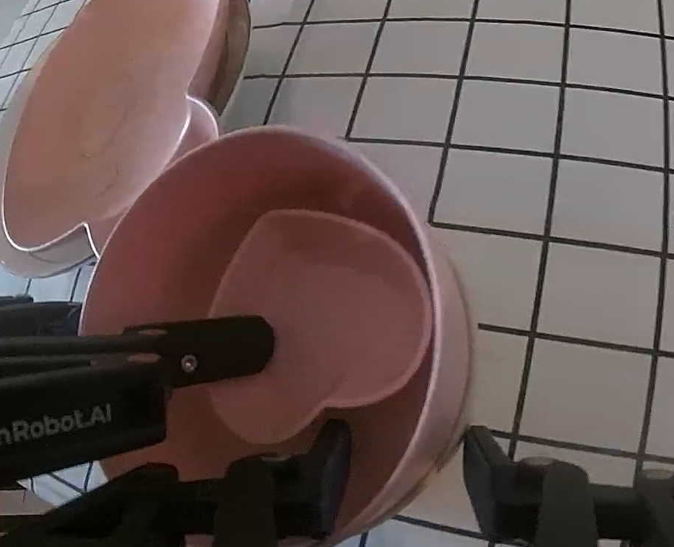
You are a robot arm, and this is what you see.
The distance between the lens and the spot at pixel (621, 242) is 19.4 centimetres.
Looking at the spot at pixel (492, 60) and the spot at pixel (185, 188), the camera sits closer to the spot at pixel (185, 188).
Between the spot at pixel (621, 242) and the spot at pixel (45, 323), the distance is 21.0 centimetres.
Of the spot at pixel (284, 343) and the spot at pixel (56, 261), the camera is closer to the spot at pixel (284, 343).
